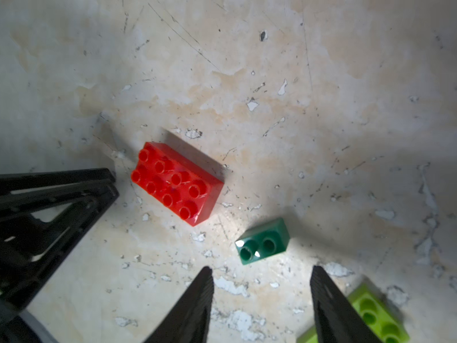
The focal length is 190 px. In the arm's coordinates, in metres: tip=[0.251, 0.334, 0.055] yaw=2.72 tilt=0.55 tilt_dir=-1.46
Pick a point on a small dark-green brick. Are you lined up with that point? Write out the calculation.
Small dark-green brick: at (263, 240)
Where the gripper would land: (268, 256)
Error right in the picture ~ -0.003 m
Error up in the picture ~ 0.009 m
Picture right, in the arm's axes = (cos(yaw), sin(yaw)) = (cos(2.72), sin(2.72)) = (-0.912, 0.409)
Picture up, in the arm's axes = (-sin(yaw), cos(yaw)) = (-0.409, -0.912)
Move = error right * picture right + error up * picture up = -0.003 * (-0.912, 0.409) + 0.009 * (-0.409, -0.912) = (-0.001, -0.009) m
Target = tip + move = (0.251, 0.334) + (-0.001, -0.009) = (0.250, 0.325) m
Distance to move = sqrt((-0.001)**2 + (-0.009)**2) = 0.009 m
Lined up (within 0.02 m)? 0.009 < 0.02, so yes
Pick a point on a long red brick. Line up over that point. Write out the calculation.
Long red brick: at (178, 182)
Where the gripper would land: (268, 256)
Error right in the picture ~ -0.065 m
Error up in the picture ~ 0.040 m
Picture right, in the arm's axes = (cos(yaw), sin(yaw)) = (cos(2.72), sin(2.72)) = (-0.912, 0.409)
Picture up, in the arm's axes = (-sin(yaw), cos(yaw)) = (-0.409, -0.912)
Move = error right * picture right + error up * picture up = -0.065 * (-0.912, 0.409) + 0.040 * (-0.409, -0.912) = (0.043, -0.063) m
Target = tip + move = (0.251, 0.334) + (0.043, -0.063) = (0.294, 0.271) m
Distance to move = sqrt(0.043**2 + (-0.063)**2) = 0.076 m
Lined up already (within 0.02 m)? 0.076 >= 0.02, so no
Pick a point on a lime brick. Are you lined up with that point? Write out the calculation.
Lime brick: at (374, 312)
Where the gripper would land: (268, 256)
Error right in the picture ~ 0.060 m
Error up in the picture ~ -0.026 m
Picture right, in the arm's axes = (cos(yaw), sin(yaw)) = (cos(2.72), sin(2.72)) = (-0.912, 0.409)
Picture up, in the arm's axes = (-sin(yaw), cos(yaw)) = (-0.409, -0.912)
Move = error right * picture right + error up * picture up = 0.060 * (-0.912, 0.409) + (-0.026) * (-0.409, -0.912) = (-0.044, 0.048) m
Target = tip + move = (0.251, 0.334) + (-0.044, 0.048) = (0.207, 0.382) m
Distance to move = sqrt((-0.044)**2 + 0.048**2) = 0.065 m
Lined up (within 0.02 m)? 0.065 >= 0.02, so no
